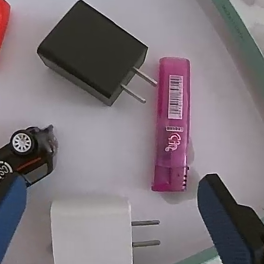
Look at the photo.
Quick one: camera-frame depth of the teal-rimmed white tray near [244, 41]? 16.2 cm
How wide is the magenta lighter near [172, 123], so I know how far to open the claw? 2.0 cm
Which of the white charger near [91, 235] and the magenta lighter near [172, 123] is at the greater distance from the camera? The magenta lighter
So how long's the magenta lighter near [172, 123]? 7.9 cm
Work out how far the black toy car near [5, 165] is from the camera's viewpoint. 14.1 cm
